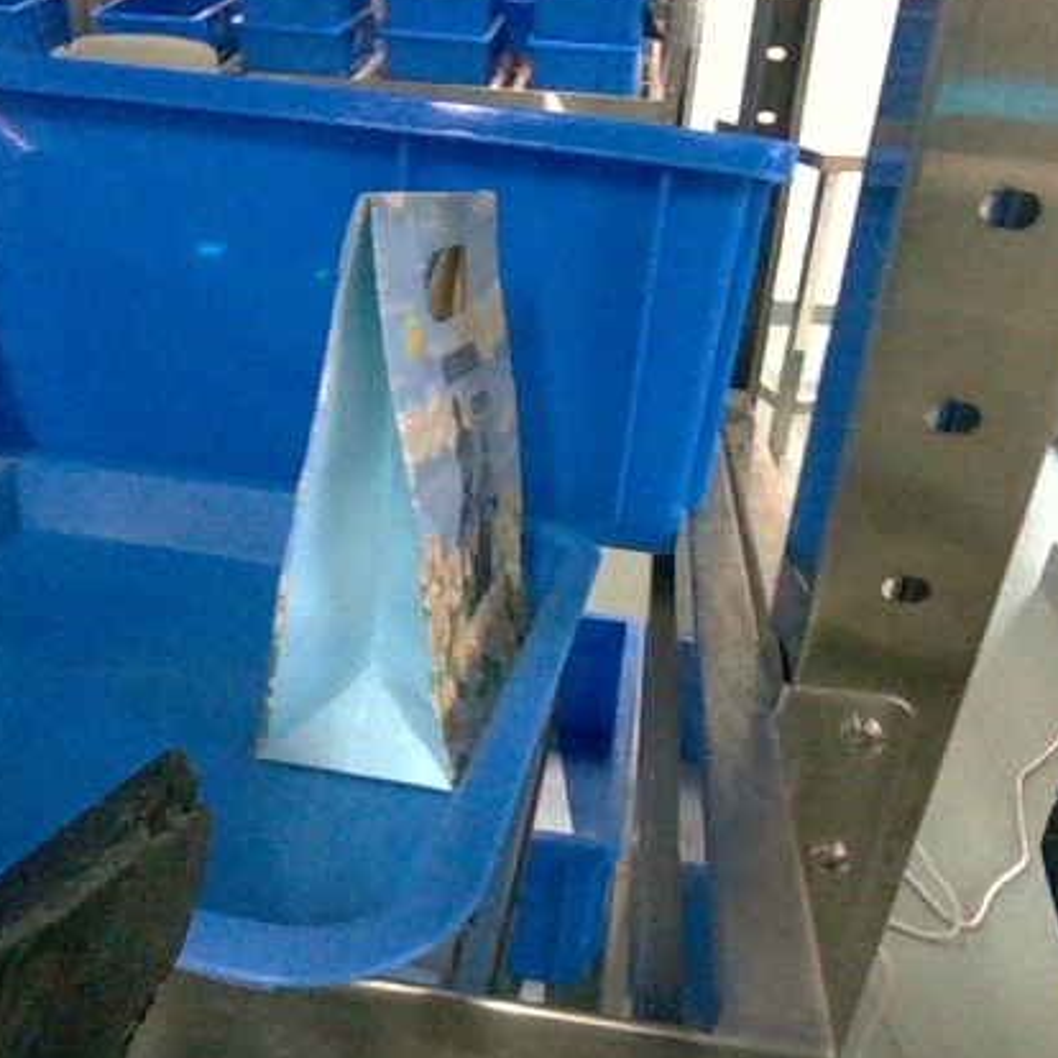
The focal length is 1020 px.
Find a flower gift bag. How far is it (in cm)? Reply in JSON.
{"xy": [402, 612], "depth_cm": 27.1}
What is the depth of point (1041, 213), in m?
0.222
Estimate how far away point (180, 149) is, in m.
0.392
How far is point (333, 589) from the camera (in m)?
0.271
